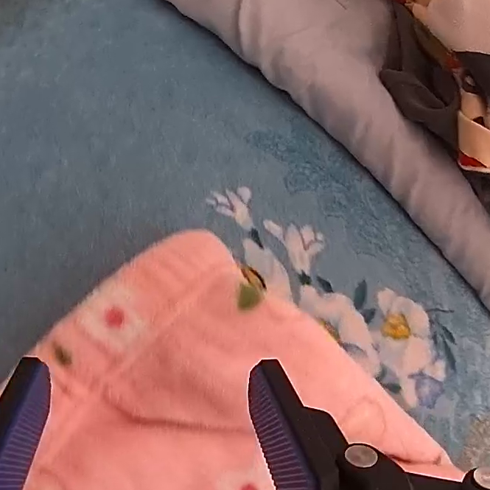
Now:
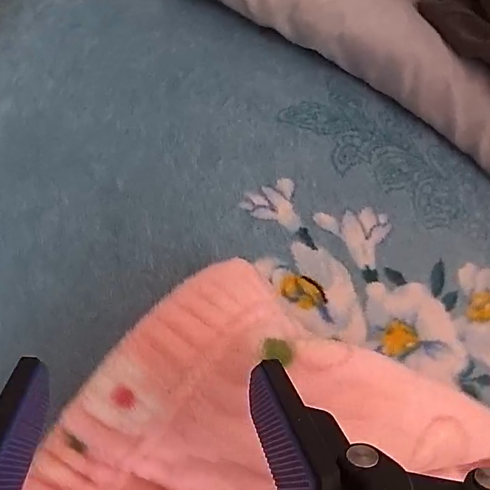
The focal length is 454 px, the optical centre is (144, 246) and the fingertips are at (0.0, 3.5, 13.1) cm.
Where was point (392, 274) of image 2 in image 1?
[322, 282]
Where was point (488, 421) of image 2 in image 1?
[403, 420]
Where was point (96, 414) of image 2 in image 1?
[87, 328]
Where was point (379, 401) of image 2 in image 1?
[319, 362]
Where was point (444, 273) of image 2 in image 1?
[366, 292]
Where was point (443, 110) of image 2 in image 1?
[384, 161]
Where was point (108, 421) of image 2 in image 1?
[97, 337]
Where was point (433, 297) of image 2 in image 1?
[355, 309]
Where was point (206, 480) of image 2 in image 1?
[170, 408]
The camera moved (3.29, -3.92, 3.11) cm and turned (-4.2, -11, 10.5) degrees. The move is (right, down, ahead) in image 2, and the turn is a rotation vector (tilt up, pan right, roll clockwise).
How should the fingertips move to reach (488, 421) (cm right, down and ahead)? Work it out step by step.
Match in image 1: (403, 420)
Lens distortion: too large to triangulate
Depth by eye ~ 16.3 cm
Right of the camera ~ 16.9 cm
Down from the camera ~ 8.6 cm
From the fingertips = (right, down, depth) - fingertips = (16.9, 8.6, 16.3) - (0.0, 3.5, 13.1) = (16.9, 5.1, 3.2) cm
Between the fingers? no
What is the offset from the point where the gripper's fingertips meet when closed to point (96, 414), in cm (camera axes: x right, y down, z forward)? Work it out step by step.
Match in image 1: (87, 328)
Lens distortion: small
With the camera's turn undone = (87, 328) rotated by (4.2, 11, -10.5) degrees = (187, 295)
Disparity in y = 295 - 414 = -119 px
Pixels from centre = 295 - 246 = 49 px
Depth = (focal length * move down - pixels from centre * move ahead) / disparity = (454 * (-3.92) - 49 * 3.11) / (-119) = (-1779.68 - 152.39) / (-119) = -1932.07 / (-119) = 16.2 cm
Right of the camera ~ -1.8 cm
Down from the camera ~ 6.3 cm
From the fingertips = (right, down, depth) - fingertips = (-1.8, 6.3, 16.2) - (0.0, 3.5, 13.1) = (-1.8, 2.8, 3.1) cm
Between the fingers? no
